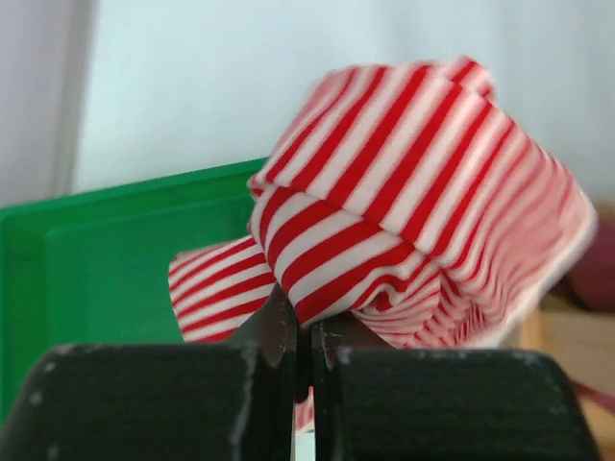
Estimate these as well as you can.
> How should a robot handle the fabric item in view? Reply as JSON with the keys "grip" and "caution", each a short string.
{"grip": "pinch a fold firmly between the fingers", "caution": "move slowly so hanging parts don't snag or drag"}
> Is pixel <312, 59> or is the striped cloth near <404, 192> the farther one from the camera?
pixel <312, 59>
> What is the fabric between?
The dark gripper fingers
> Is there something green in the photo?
Yes, on the left
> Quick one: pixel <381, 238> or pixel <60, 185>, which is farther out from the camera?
pixel <60, 185>
